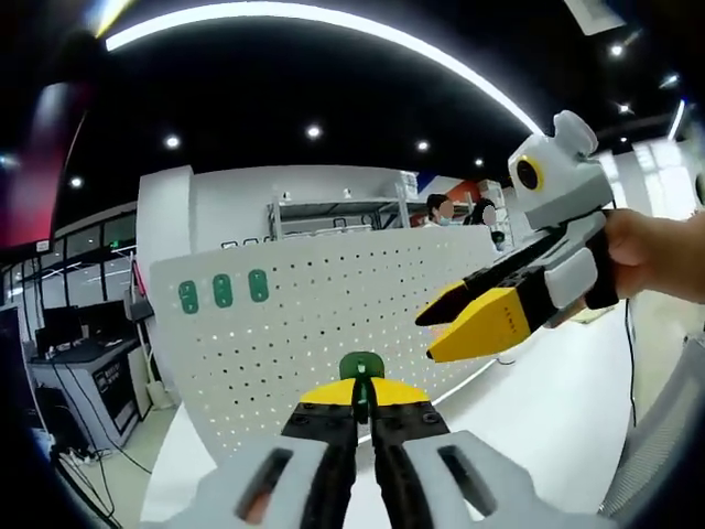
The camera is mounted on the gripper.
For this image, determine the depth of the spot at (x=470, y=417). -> 342 millimeters
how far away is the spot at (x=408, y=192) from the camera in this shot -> 2871 millimeters
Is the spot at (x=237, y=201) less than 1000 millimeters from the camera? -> nope
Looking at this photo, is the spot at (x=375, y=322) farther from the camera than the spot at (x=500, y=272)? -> yep
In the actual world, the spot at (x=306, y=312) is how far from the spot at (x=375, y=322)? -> 114 millimeters
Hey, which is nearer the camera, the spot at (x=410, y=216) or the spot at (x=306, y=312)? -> the spot at (x=306, y=312)
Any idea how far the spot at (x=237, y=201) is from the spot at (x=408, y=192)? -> 2150 millimeters
